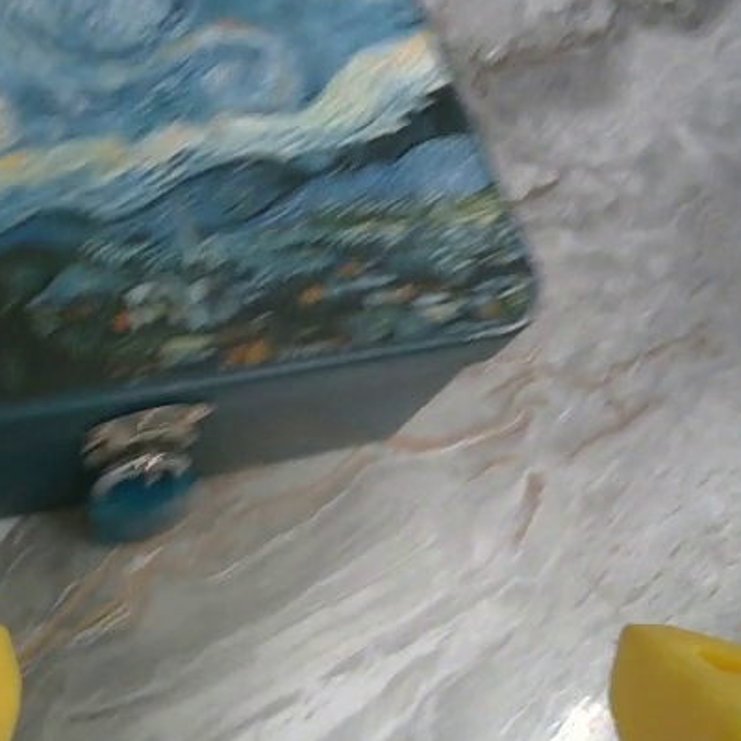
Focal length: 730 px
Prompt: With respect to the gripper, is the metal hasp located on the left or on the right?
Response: Left.

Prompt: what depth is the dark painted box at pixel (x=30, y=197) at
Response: 13.2 cm.

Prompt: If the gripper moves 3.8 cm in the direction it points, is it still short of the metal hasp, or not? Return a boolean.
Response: True

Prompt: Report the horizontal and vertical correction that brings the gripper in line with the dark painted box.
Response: 5.1 cm left, 4.7 cm up.

